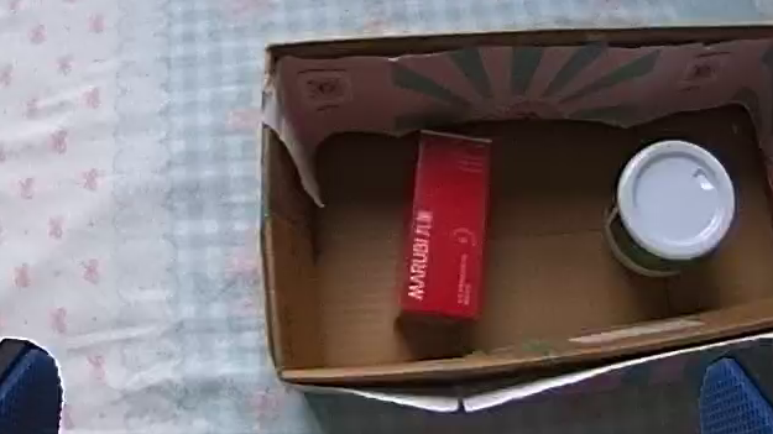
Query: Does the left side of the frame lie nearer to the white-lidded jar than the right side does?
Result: no
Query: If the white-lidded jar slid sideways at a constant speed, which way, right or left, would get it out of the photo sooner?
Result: right
